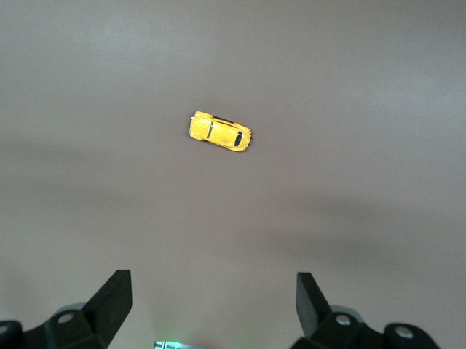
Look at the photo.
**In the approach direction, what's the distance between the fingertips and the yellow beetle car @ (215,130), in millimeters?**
323 millimeters

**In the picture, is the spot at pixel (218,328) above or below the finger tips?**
below

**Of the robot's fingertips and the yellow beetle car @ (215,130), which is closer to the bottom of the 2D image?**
the robot's fingertips

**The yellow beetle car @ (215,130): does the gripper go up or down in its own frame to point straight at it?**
up

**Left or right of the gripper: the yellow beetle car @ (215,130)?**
left

